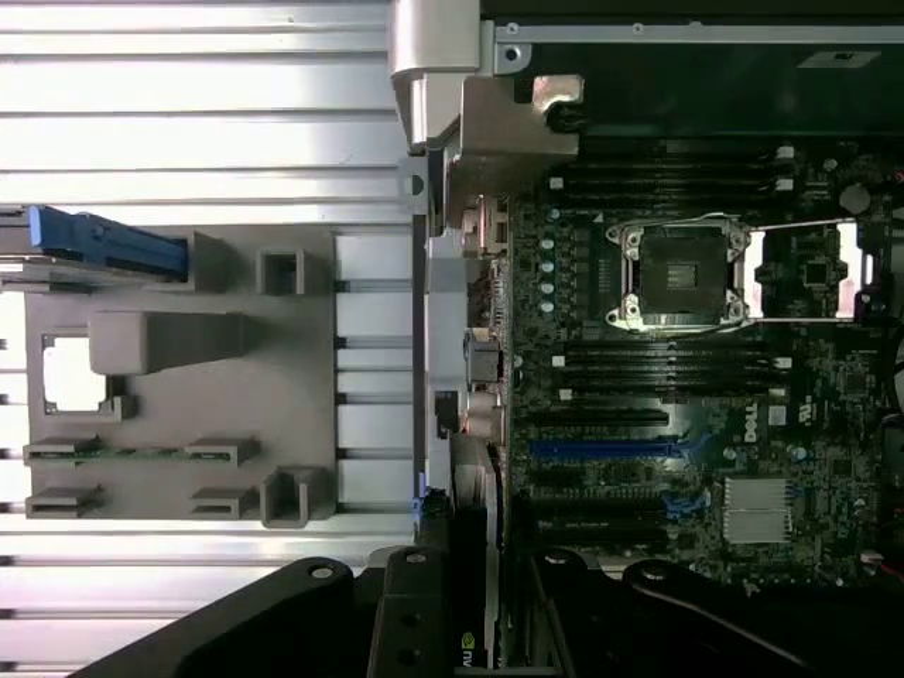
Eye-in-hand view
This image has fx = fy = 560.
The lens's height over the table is 39.2 cm.
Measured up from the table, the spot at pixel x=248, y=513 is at 1.6 cm.
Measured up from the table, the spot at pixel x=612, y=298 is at 1.6 cm.
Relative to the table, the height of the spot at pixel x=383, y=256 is 0.0 cm.
